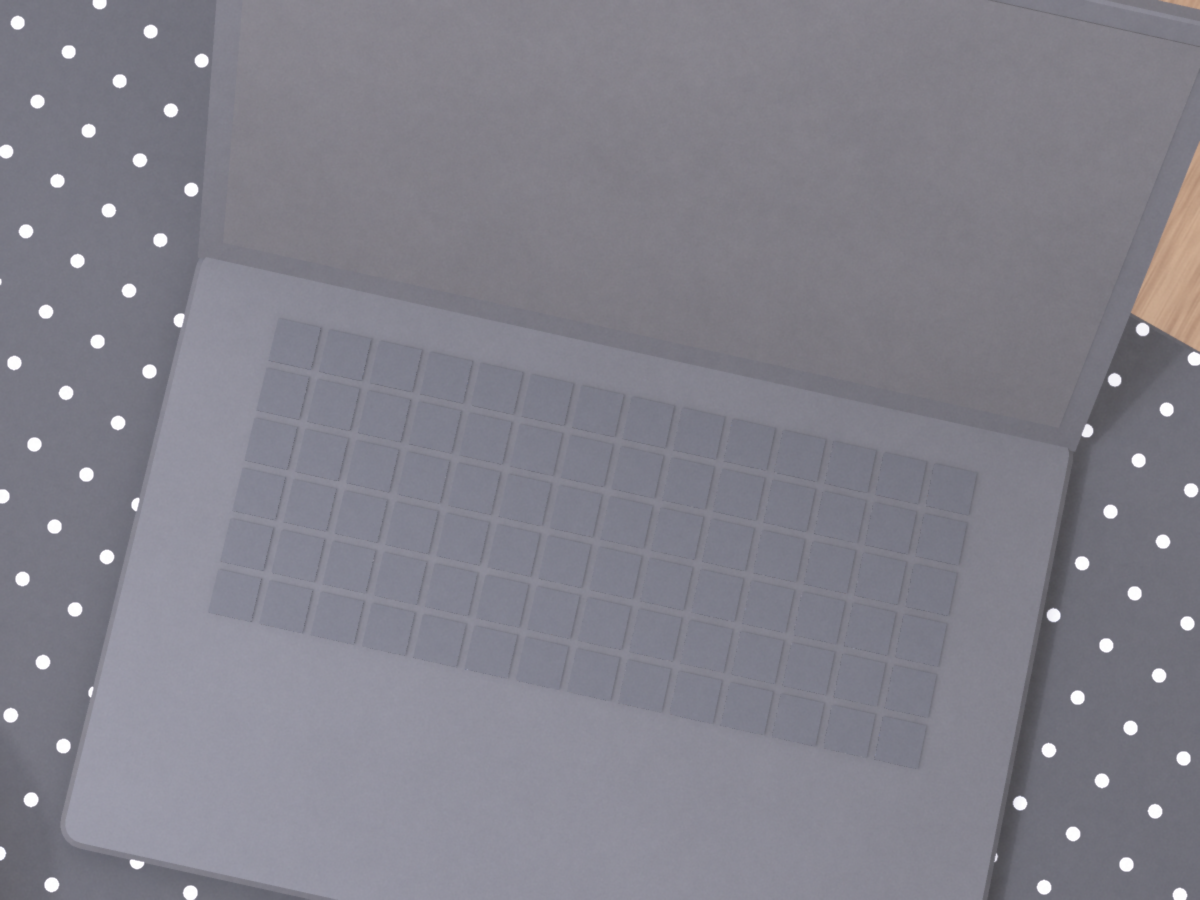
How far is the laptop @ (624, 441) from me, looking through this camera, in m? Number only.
1.127
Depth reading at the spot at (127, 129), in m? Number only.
1.150
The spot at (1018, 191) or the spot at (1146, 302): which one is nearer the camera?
spot at (1018, 191)
